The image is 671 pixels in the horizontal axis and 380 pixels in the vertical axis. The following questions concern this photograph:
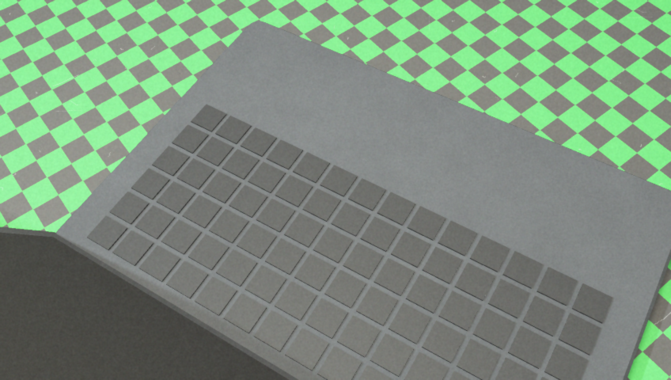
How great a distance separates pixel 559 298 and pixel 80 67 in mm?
345

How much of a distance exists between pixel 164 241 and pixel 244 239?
0.045 m

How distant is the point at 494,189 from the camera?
14.83 inches

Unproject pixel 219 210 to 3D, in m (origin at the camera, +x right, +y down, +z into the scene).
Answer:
(-0.066, 0.012, 0.375)

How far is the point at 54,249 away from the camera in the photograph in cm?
33.7

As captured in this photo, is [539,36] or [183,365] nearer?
[183,365]

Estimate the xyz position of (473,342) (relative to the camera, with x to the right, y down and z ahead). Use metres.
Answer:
(0.069, 0.076, 0.327)

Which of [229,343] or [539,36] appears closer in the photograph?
[229,343]

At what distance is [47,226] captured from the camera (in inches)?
15.20

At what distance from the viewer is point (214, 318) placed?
0.339 meters

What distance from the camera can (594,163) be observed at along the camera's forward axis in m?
0.385

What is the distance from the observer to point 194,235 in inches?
14.37

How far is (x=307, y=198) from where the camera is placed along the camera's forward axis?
1.238 feet

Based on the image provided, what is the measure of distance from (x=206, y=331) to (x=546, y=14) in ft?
1.067

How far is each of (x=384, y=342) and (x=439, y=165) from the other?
114 millimetres

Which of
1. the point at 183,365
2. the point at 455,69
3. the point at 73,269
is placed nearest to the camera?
the point at 183,365

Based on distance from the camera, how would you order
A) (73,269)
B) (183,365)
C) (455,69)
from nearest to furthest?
(183,365) < (73,269) < (455,69)

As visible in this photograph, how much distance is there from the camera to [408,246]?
0.357 metres

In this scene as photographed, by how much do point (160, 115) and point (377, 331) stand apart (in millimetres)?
206

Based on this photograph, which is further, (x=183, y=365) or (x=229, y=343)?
(x=229, y=343)

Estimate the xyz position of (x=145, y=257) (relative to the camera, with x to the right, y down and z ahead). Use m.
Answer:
(-0.104, 0.037, 0.360)

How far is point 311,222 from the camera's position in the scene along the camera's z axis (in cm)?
36.8

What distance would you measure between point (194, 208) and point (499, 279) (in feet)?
0.570
